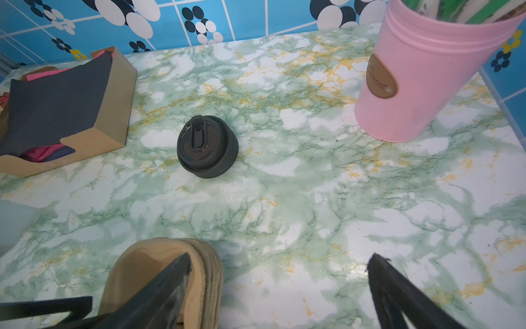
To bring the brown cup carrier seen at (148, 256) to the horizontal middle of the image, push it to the right.
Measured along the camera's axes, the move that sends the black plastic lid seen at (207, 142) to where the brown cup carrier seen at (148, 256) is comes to 3 centimetres to the left, 12 centimetres down and 8 centimetres back.
